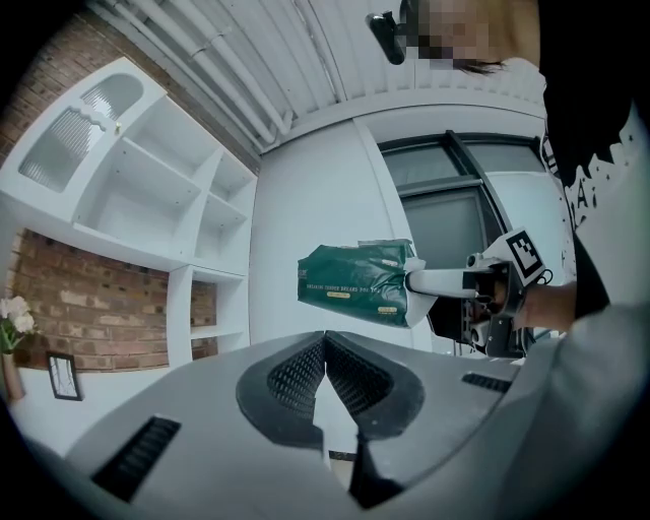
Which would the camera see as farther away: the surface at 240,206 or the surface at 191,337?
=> surface at 240,206
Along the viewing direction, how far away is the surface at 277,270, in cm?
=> 101.9
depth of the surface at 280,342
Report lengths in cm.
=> 8.8
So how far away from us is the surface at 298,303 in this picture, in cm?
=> 91.9
